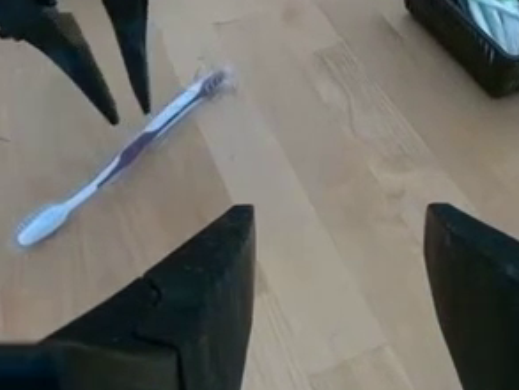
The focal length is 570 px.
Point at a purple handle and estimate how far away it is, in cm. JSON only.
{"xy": [124, 163], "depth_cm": 37.9}
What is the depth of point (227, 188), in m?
0.37
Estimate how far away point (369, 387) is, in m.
0.28
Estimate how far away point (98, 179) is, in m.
0.37
